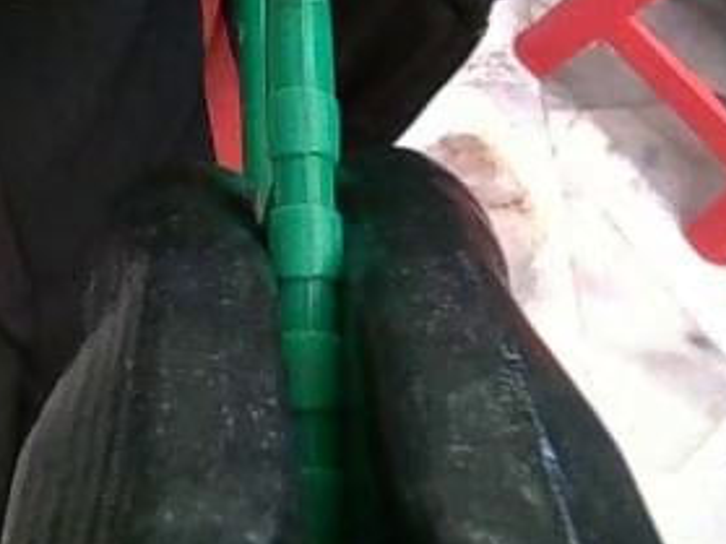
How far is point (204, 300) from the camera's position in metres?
0.066

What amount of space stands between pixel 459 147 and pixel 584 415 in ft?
3.486

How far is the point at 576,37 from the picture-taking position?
1.177m

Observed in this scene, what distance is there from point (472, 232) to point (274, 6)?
0.027 m

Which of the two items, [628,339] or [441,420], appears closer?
[441,420]

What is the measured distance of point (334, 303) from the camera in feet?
0.240

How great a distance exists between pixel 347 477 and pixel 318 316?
0.036ft

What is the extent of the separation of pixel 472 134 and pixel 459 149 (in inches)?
1.17

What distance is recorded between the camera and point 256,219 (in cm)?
7.7

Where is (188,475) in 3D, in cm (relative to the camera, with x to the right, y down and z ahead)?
(-0.9, 1.1, 5.6)

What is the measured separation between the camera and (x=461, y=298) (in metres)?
0.068

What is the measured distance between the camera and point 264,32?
93mm

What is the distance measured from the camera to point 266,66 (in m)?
0.086

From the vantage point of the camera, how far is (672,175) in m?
1.246

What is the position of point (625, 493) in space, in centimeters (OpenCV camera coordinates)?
(1.5, 1.2, 6.5)

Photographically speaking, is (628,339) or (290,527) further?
(628,339)

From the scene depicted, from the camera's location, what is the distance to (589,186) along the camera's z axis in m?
1.179

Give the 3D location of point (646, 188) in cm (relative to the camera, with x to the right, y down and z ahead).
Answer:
(31.0, -9.4, 121.7)
